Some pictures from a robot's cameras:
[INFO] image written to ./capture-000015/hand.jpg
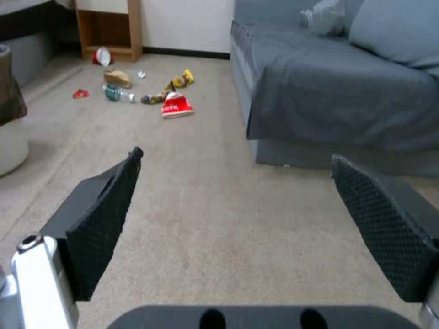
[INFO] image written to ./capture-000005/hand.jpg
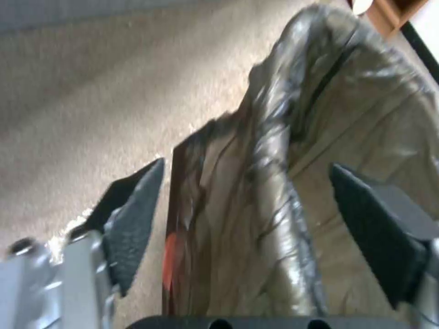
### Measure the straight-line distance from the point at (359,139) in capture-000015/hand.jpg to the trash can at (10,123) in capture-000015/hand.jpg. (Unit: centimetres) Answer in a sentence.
The distance is about 105.4 cm.

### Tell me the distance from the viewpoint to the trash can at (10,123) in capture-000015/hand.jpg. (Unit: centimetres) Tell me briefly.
Maybe 64.2 cm.

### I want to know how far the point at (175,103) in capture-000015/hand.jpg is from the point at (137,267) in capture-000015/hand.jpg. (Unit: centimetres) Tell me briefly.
About 70.4 cm apart.

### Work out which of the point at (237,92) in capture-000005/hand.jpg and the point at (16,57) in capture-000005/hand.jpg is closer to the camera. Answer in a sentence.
That would be the point at (16,57) in capture-000005/hand.jpg.

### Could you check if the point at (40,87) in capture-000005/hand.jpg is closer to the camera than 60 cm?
Yes

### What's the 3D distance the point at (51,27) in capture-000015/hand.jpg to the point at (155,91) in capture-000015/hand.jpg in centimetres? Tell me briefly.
About 77.8 cm, straight-line.

